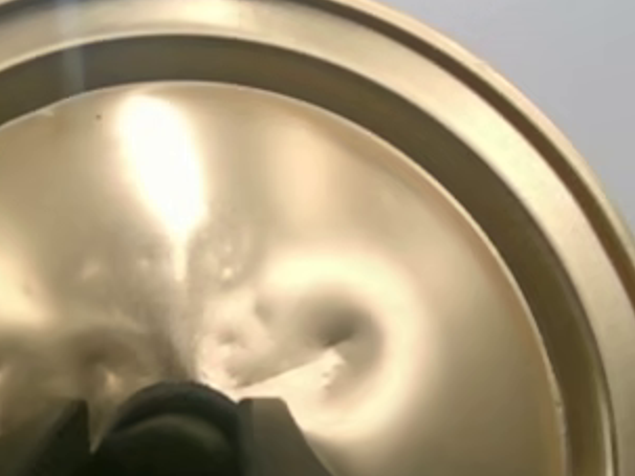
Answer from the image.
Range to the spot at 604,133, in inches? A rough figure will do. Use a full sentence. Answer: The estimated depth of the spot at 604,133 from the camera is 16 in.
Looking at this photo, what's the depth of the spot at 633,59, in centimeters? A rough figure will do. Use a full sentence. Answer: The spot at 633,59 sits 41 cm from the camera.
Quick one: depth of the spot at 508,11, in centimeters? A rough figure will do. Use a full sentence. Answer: The z-distance from the camera to the spot at 508,11 is 40 cm.
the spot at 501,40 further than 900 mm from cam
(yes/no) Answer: no
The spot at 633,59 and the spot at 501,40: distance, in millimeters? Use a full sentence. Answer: Measured in 3D, the distance from the spot at 633,59 to the spot at 501,40 is 66 mm.
